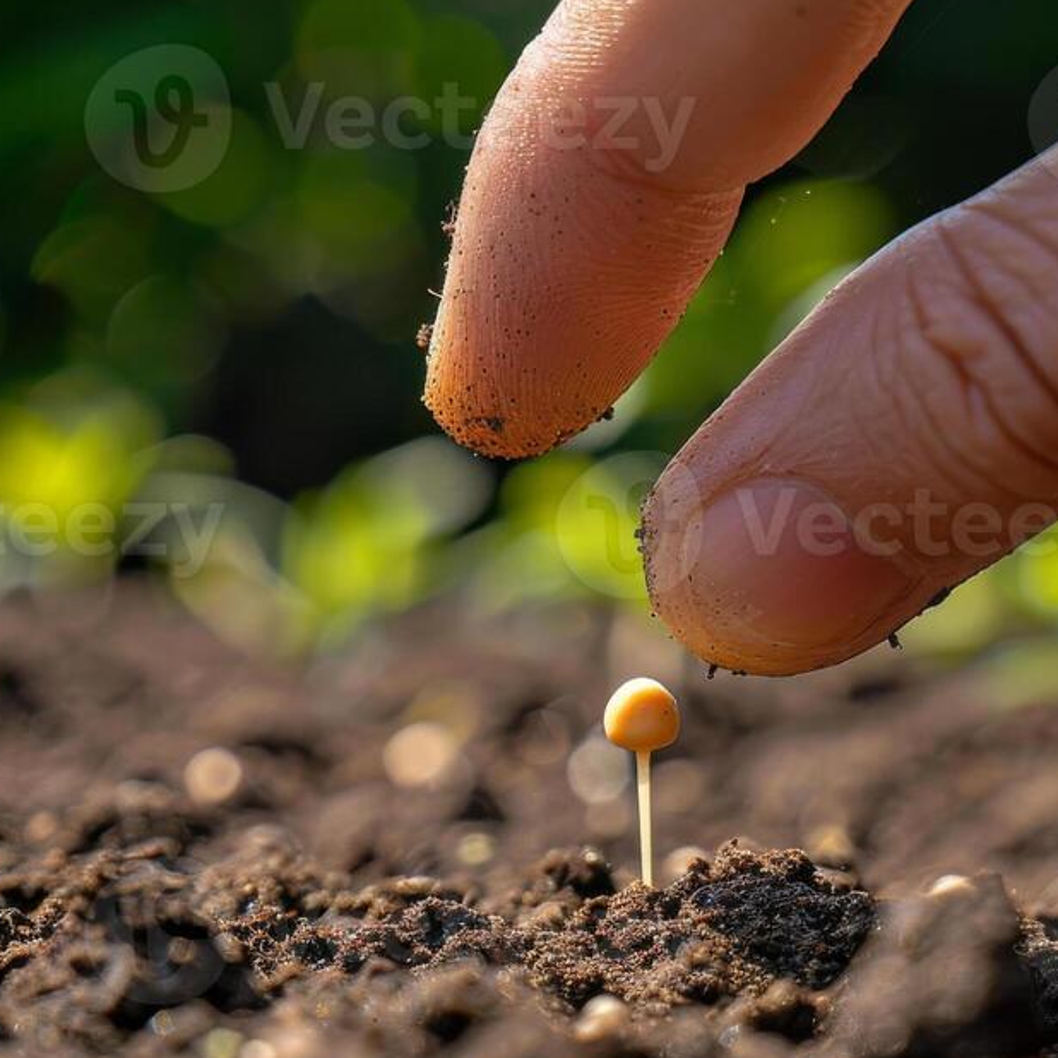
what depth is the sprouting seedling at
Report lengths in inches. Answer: It's roughly 8 inches from the lens.
